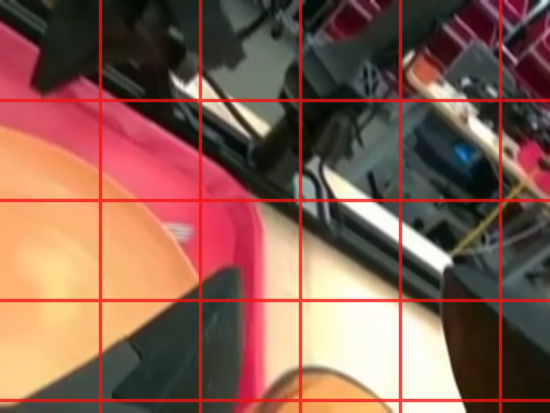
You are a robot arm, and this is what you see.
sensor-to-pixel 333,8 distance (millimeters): 3946
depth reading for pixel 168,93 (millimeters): 544
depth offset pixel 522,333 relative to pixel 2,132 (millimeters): -285
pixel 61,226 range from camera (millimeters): 379
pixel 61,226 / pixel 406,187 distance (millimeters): 3292
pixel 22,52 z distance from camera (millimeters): 471
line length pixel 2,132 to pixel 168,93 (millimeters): 205
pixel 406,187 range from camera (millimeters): 3527
